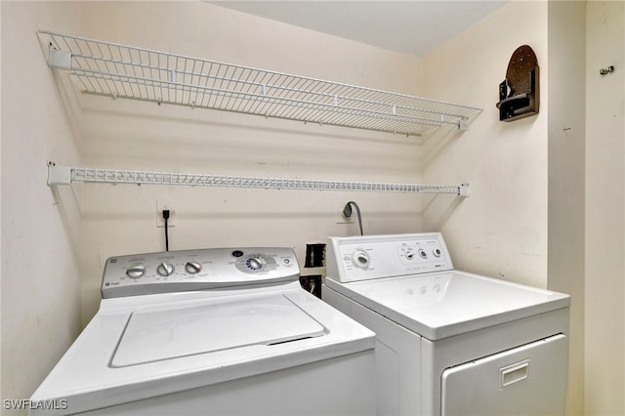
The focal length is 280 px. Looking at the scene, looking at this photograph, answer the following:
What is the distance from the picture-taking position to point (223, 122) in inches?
55.3

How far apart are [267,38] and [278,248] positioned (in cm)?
112

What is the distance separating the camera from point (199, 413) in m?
0.59

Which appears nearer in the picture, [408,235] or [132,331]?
[132,331]

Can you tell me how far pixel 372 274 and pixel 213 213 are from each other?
0.84 m

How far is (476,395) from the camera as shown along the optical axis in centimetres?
86

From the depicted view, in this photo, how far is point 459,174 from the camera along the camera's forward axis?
5.40 feet

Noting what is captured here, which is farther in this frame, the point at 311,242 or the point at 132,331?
the point at 311,242

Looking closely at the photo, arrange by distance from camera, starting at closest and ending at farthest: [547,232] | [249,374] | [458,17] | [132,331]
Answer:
[249,374] → [132,331] → [547,232] → [458,17]

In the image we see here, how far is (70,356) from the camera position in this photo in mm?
630

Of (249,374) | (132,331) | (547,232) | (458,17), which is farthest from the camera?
(458,17)

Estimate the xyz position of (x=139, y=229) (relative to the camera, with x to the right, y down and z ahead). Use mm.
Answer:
(-779, 99, 1259)

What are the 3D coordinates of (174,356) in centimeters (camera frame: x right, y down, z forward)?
(-31, 34, 64)

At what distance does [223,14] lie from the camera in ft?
4.63

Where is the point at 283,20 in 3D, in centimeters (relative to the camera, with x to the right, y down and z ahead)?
(-16, -102, 153)

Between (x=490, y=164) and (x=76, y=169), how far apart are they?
1772 millimetres

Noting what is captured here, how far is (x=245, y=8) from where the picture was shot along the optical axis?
4.68ft

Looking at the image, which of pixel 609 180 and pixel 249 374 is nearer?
pixel 249 374

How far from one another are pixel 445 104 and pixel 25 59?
1.59m

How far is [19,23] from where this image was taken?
0.69 meters

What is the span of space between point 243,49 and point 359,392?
157 centimetres

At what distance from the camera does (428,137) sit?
1894 mm

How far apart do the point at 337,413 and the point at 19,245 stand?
34.2 inches
